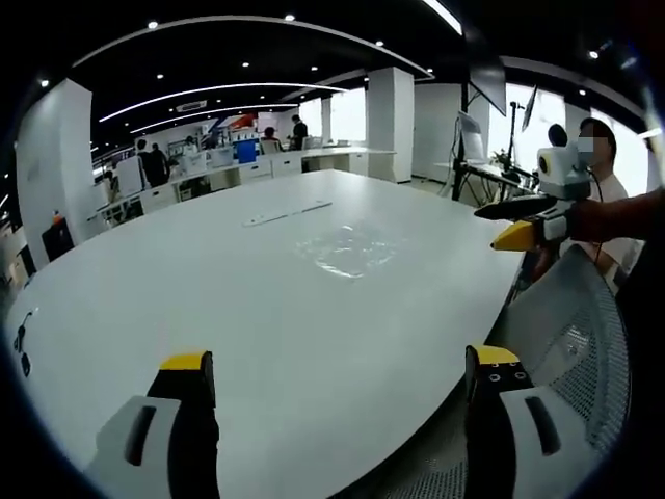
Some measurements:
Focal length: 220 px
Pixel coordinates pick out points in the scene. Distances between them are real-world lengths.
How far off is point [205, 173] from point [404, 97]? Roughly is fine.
about 380 centimeters
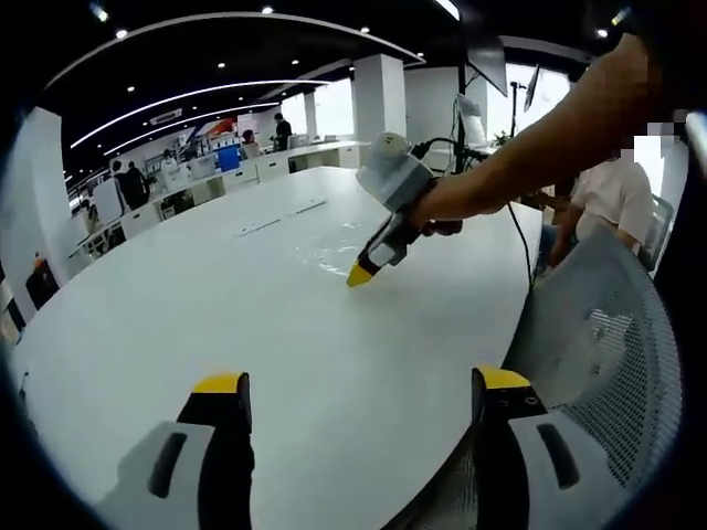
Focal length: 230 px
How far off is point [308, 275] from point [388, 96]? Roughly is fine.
about 424 centimeters
